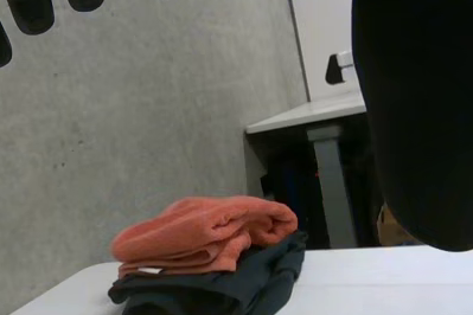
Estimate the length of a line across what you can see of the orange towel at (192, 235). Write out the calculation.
Physical size: about 25.3 cm
Edges: (115, 239), (293, 231)
Size in the image = sqrt((293 - 115)^2 + (239 - 231)^2) = 178 px
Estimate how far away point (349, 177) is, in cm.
171.6
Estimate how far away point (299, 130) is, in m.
1.95
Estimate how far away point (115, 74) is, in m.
1.10
